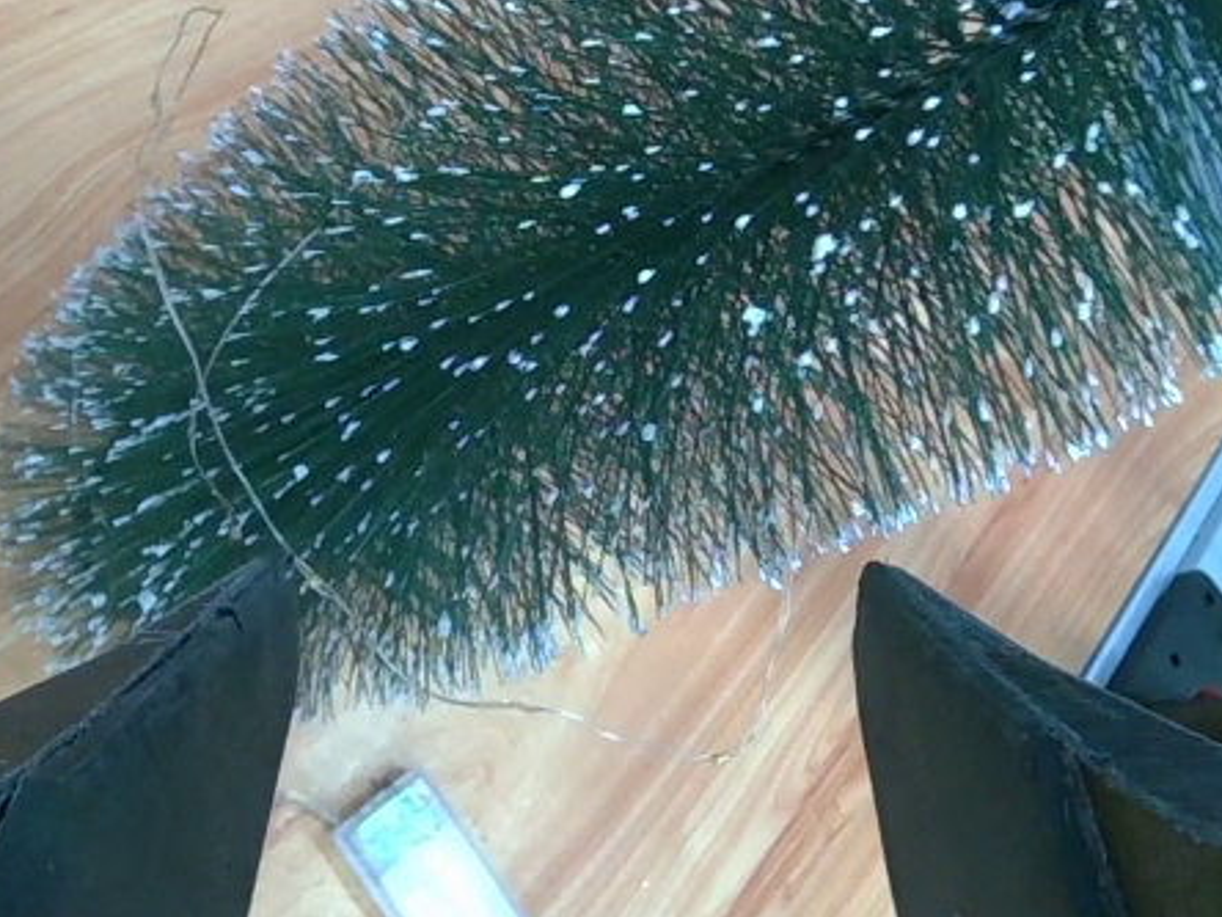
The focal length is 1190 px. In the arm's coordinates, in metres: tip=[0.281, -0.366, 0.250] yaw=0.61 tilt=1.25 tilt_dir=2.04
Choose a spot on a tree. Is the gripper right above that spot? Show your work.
Tree: at (760, 202)
Spot straight below the gripper: (423, 655)
Offset right in the picture ≈ 0.020 m
Offset up in the picture ≈ 0.051 m
Picture right, in the arm's axes = (cos(yaw), sin(yaw)) = (cos(0.61), sin(0.61)) = (0.820, 0.573)
Picture up, in the arm's axes = (-sin(yaw), cos(yaw)) = (-0.573, 0.820)
Move = offset right · picture right + offset up · picture up = 0.020 · (0.820, 0.573) + 0.051 · (-0.573, 0.820) = (-0.013, 0.053) m
Target = tip + move = (0.281, -0.366) + (-0.013, 0.053) = (0.268, -0.313) m
Distance to move = √((-0.013)² + 0.053²) = 0.055 m
Lined up (within 0.02 m)? 0.055 ≥ 0.02, so no
